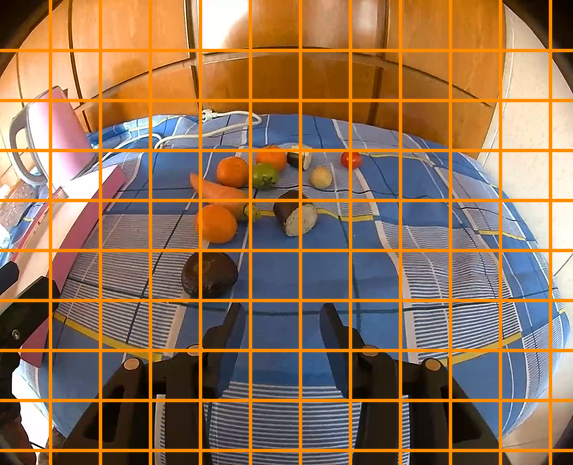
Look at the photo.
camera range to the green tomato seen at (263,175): 23.2 cm.
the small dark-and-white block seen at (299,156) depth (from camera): 25.8 cm.
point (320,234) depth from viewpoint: 20.2 cm.
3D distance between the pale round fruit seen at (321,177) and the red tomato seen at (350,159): 6.9 cm.
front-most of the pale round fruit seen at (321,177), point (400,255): Point (400,255).
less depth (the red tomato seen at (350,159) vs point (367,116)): The red tomato seen at (350,159).
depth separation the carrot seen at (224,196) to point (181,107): 18.6 cm.
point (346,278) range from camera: 16.7 cm.
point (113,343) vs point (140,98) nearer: Point (113,343).
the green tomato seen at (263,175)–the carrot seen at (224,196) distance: 5.4 cm.
